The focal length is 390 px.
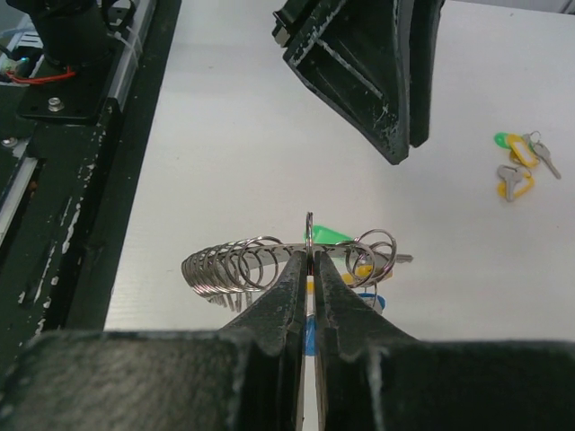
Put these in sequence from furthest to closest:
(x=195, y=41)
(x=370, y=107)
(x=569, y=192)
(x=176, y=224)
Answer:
(x=195, y=41)
(x=569, y=192)
(x=176, y=224)
(x=370, y=107)

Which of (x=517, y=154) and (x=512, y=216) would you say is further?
(x=517, y=154)

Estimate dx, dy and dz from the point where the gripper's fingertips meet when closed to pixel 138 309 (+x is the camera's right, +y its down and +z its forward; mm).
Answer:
(-119, 53, 145)

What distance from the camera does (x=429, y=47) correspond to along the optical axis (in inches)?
8.29

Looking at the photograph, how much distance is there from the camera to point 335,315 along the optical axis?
0.087 meters

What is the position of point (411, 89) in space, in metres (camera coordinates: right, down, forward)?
(0.071, -0.072, 0.216)

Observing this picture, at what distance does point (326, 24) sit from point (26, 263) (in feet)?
0.913

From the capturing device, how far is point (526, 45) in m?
0.559

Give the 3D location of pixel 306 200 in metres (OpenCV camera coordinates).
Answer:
(0.019, -0.014, 0.361)

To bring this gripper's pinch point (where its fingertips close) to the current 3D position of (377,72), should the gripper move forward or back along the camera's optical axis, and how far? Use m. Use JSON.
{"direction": "forward", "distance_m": 0.049}

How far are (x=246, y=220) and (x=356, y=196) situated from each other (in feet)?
0.353

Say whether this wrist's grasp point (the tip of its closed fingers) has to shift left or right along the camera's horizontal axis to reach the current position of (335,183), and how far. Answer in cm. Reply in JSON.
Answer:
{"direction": "right", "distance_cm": 3.9}

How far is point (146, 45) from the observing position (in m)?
0.489

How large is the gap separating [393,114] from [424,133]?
3.8cm

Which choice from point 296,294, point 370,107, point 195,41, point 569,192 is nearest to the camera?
point 296,294

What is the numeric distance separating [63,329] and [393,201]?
0.964 ft

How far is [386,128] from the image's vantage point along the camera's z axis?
210mm

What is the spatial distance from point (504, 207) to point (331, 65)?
0.880 ft

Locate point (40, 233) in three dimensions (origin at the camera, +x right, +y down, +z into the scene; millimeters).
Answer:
(-196, 14, 320)

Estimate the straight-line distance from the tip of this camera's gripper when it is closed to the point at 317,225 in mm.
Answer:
196

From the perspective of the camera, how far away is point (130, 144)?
398 mm

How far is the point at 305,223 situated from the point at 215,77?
218 mm

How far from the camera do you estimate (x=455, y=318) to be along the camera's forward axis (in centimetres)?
30.7

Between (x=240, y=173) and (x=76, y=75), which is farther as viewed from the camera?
(x=76, y=75)

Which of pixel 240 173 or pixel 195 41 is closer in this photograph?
pixel 240 173

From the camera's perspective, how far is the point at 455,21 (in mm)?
581

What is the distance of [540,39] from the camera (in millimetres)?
573
